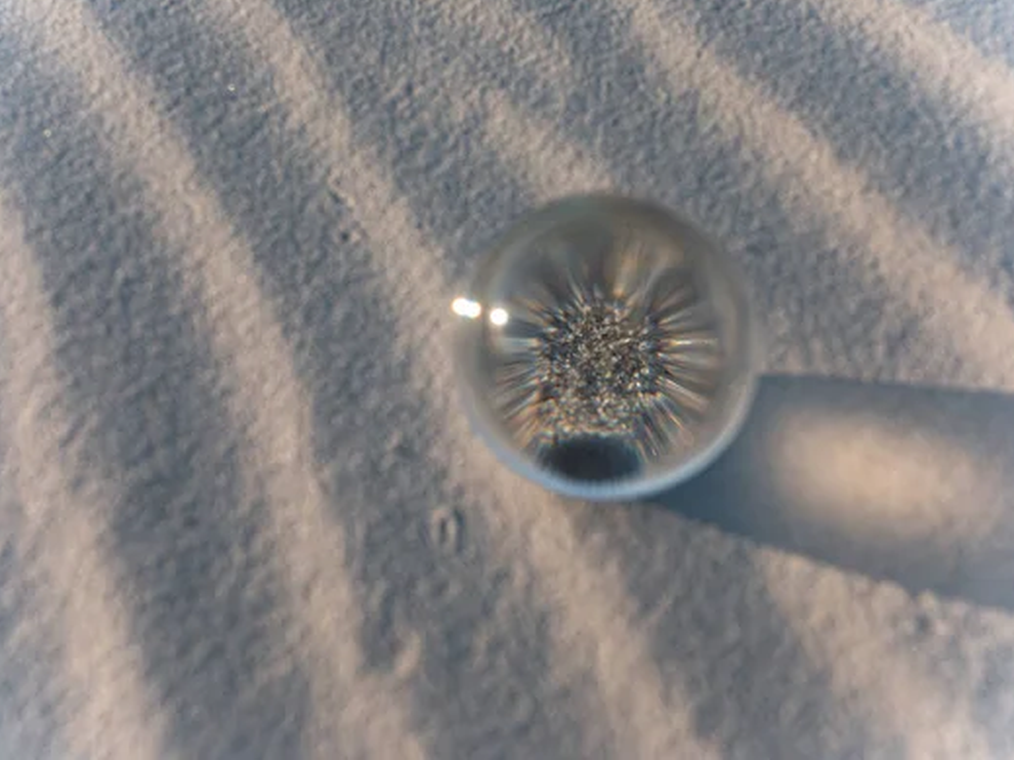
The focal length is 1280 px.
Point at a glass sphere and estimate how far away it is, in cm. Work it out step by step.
Pixel: (604, 348)
Opposite edges: (530, 215), (682, 477)
Apparent span = √((682 − 530)² + (477 − 215)²) = 303 px
Physical span ≈ 7.9 cm
Distance from the camera = focal length × physical span ÷ apparent span = 1280 × 7.9 ÷ 303 = 33.4 cm
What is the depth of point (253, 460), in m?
0.339
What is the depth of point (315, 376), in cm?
34.9
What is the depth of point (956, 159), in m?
0.373
